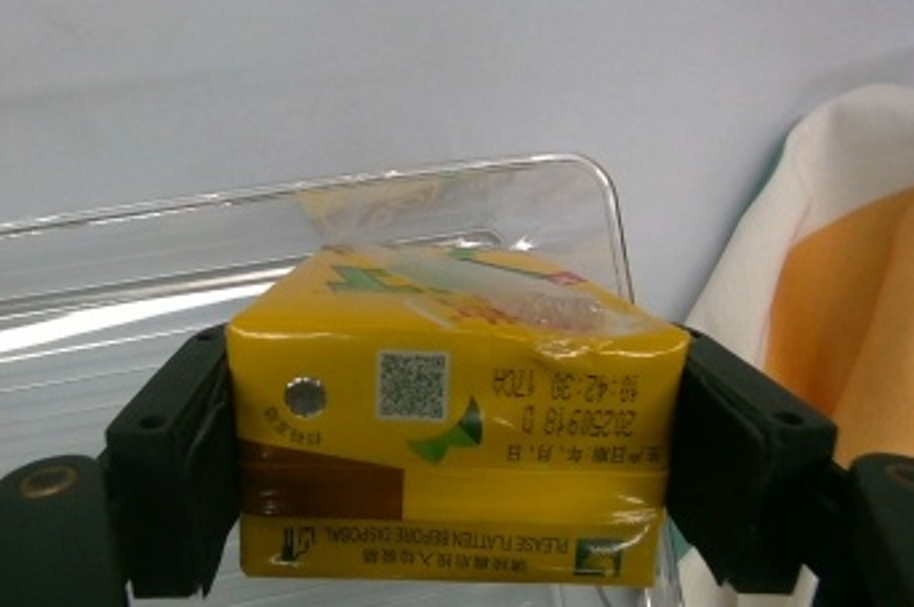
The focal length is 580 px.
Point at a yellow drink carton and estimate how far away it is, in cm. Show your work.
Location: (454, 382)
Opposite edges: (236, 408), (670, 420)
Size in the image = √((670 - 236)² + (420 - 408)²) = 434 px
True size ≈ 5.7 cm
Distance = focal length · true size / size in the image = 580 · 5.7 / 434 = 7.6 cm
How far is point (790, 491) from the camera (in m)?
0.064
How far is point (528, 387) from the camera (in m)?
0.072
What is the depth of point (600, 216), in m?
0.211
